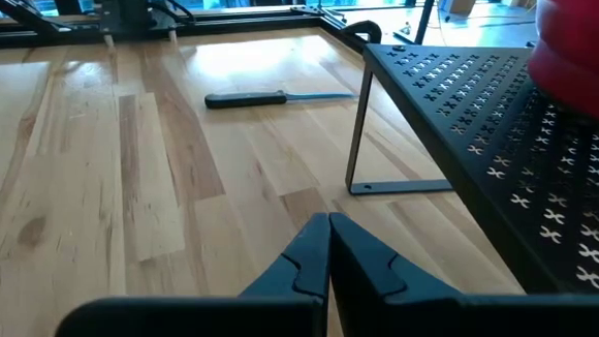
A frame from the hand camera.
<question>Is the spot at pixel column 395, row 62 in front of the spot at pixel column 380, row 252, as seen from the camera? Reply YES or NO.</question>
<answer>NO</answer>
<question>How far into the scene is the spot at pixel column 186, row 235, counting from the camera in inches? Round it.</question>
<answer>Approximately 11 inches</answer>
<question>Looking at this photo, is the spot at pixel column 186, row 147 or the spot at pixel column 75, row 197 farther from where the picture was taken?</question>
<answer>The spot at pixel column 186, row 147</answer>
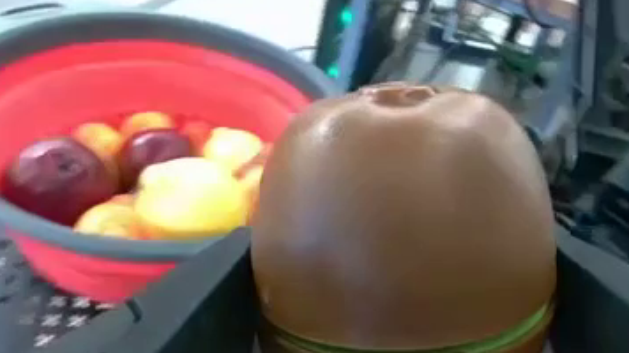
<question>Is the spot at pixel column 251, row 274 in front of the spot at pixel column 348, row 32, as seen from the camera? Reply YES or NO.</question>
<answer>YES</answer>
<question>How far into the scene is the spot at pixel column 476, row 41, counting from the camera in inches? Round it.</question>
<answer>Approximately 98 inches</answer>
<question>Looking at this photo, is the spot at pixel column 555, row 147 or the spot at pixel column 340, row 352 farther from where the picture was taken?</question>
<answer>The spot at pixel column 555, row 147</answer>
